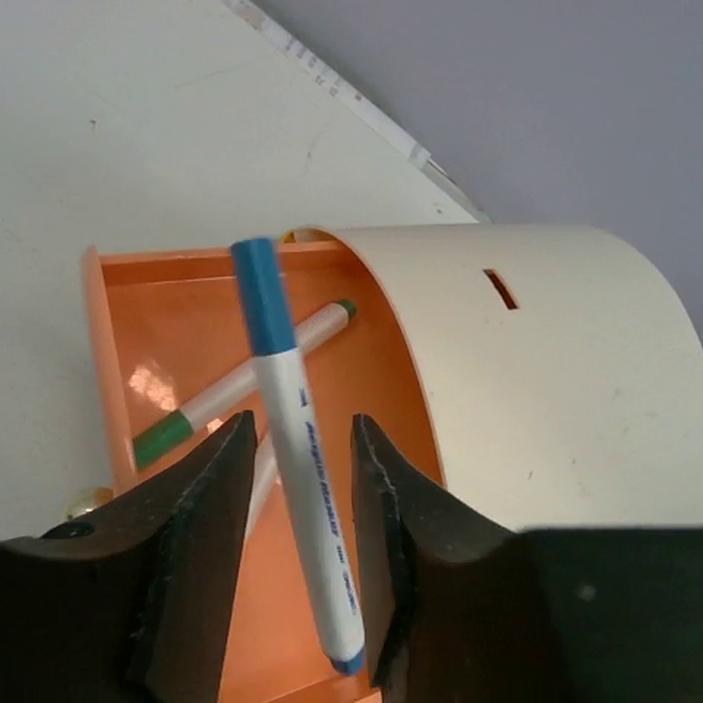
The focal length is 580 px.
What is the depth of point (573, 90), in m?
0.44
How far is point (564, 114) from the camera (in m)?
0.46
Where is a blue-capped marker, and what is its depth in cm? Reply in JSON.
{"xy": [277, 359], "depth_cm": 14.0}
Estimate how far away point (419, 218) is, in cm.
53.2
